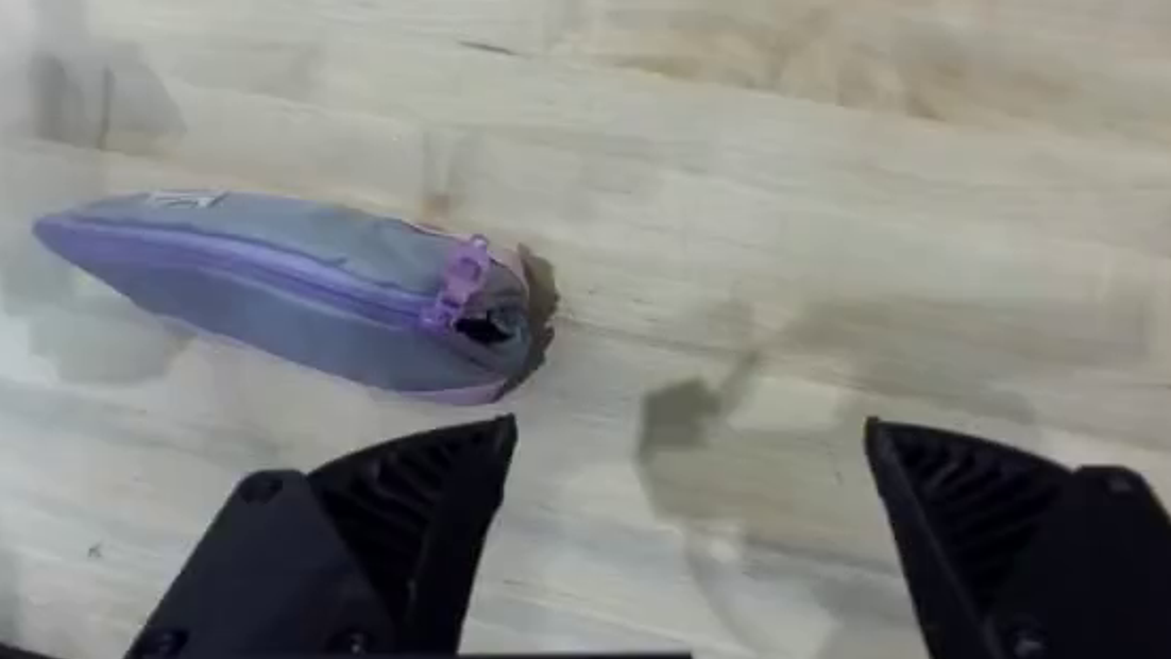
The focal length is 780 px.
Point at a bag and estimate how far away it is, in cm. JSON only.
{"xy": [292, 294], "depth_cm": 32.8}
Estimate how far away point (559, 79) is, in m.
0.402
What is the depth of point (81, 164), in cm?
43.5
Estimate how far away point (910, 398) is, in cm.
38.7
